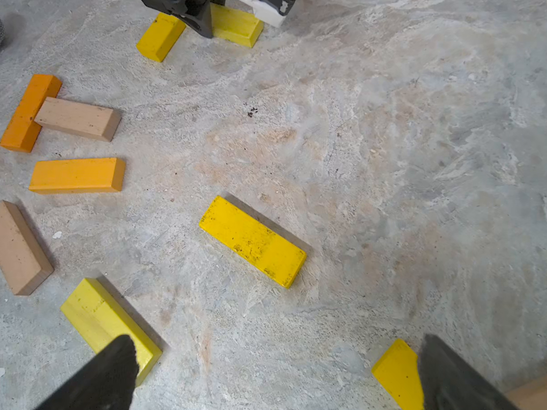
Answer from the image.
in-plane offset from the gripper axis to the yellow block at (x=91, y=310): Left by 0.15 meters and down by 0.12 meters
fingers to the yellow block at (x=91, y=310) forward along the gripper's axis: 0.11 meters
